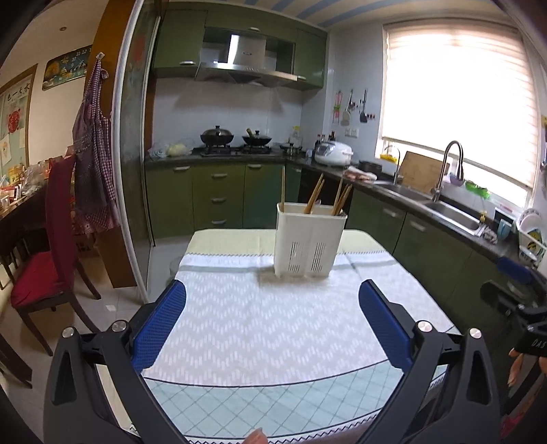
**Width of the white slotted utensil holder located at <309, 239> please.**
0.139 meters.

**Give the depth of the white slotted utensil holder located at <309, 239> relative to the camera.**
0.430 meters.

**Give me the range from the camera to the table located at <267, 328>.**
0.335 meters.

